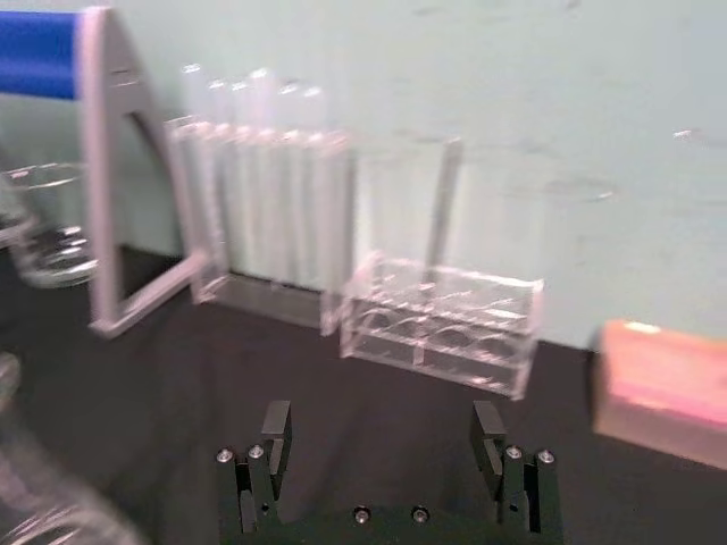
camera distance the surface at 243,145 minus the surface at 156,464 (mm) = 152
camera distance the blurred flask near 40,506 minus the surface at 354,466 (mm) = -90
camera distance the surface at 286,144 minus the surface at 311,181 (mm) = -64
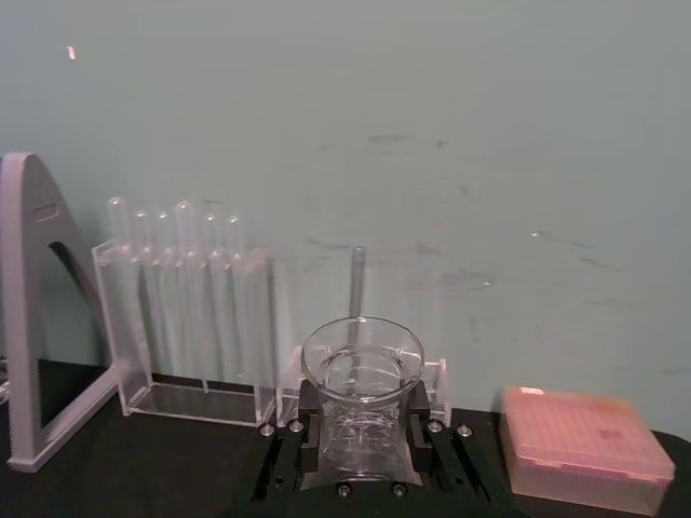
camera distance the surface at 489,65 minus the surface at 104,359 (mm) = -184
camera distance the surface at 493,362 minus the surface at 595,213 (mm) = 67
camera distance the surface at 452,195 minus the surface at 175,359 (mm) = -120
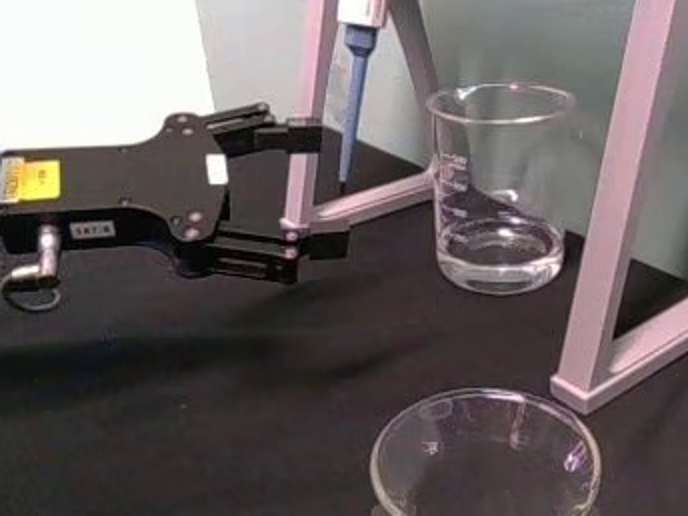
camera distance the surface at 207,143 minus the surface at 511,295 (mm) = -115
